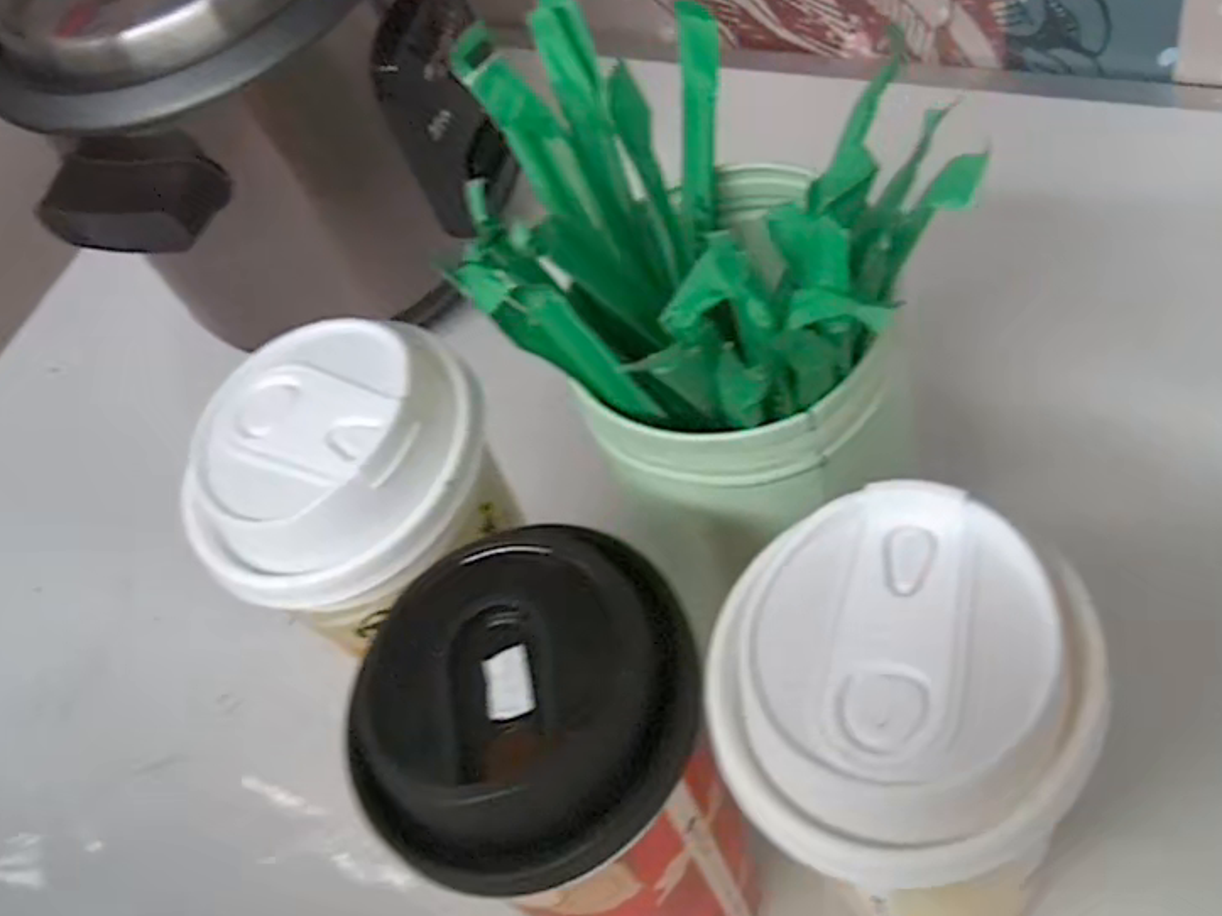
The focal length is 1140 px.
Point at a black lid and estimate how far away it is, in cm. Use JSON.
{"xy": [543, 631], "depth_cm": 26.9}
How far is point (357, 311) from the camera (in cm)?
53.9
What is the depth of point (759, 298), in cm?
27.5
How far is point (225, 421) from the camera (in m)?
0.33
